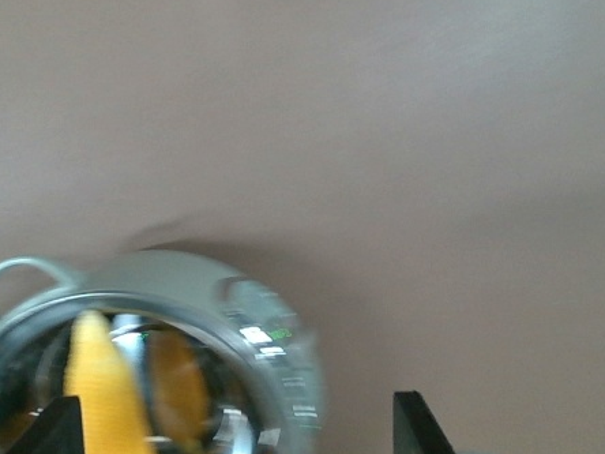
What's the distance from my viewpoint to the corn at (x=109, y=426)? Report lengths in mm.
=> The camera is 316 mm from the corn at (x=109, y=426).
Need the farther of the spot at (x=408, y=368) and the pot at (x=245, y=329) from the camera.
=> The spot at (x=408, y=368), I'd say.
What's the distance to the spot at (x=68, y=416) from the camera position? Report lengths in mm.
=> The spot at (x=68, y=416) sits about 137 mm away.
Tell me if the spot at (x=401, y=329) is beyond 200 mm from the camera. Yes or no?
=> Yes.
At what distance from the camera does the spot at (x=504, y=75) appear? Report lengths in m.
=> I'd say 0.428 m.
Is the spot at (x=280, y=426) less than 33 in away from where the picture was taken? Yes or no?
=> Yes.
